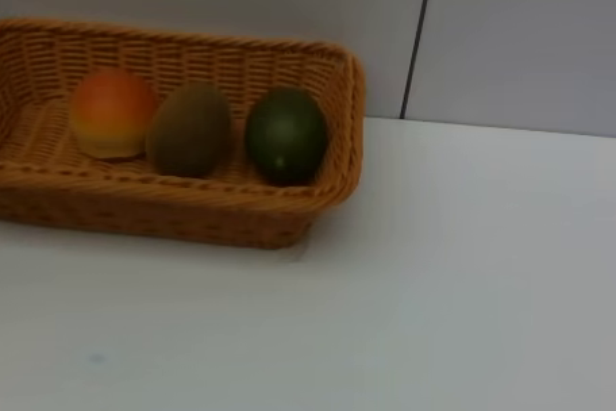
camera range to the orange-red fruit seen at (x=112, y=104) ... 603 mm
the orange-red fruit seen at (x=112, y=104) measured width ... 60 mm
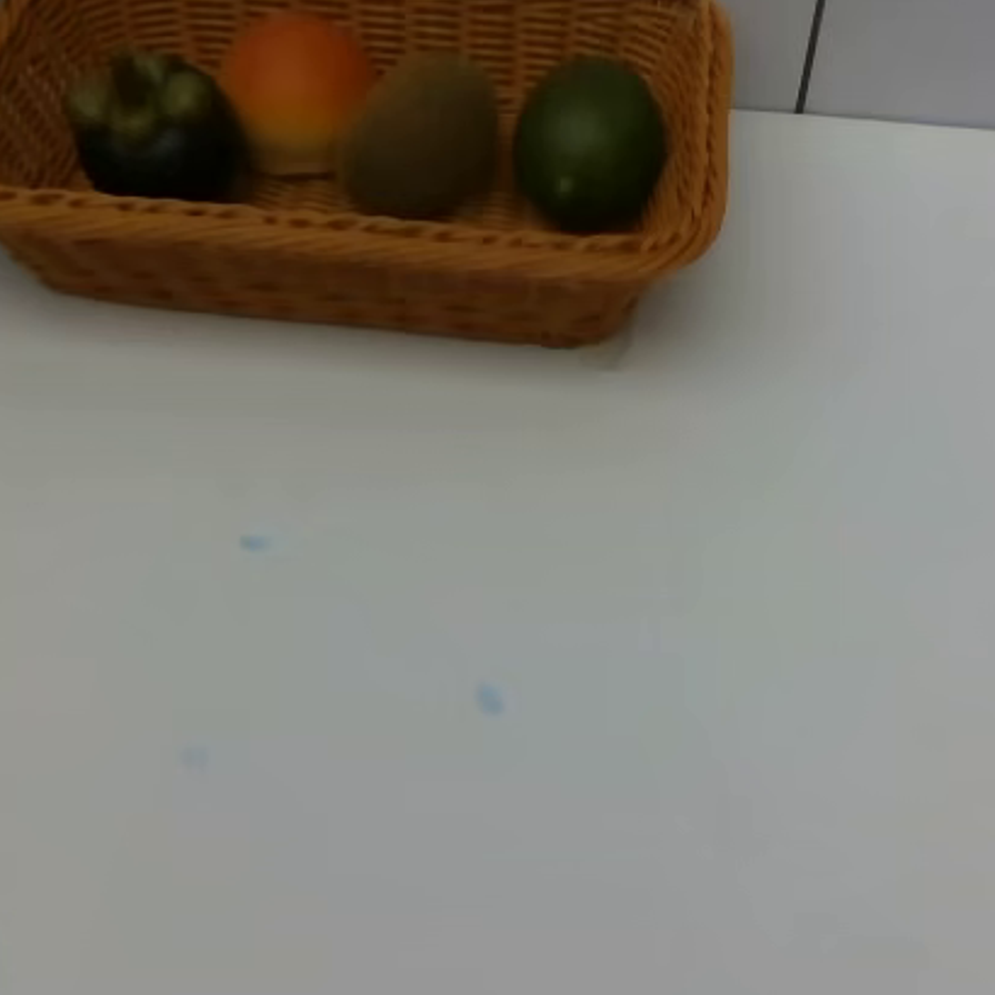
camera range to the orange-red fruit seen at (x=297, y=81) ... 604 mm
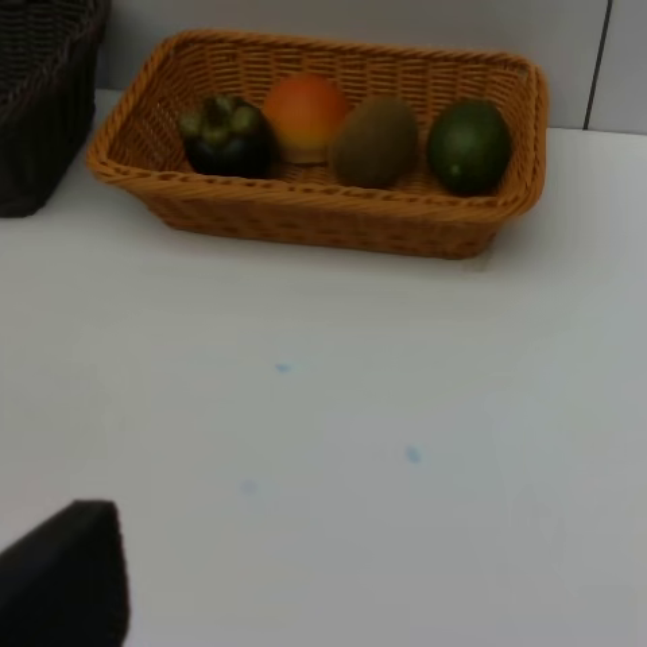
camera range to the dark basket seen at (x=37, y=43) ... 682 mm
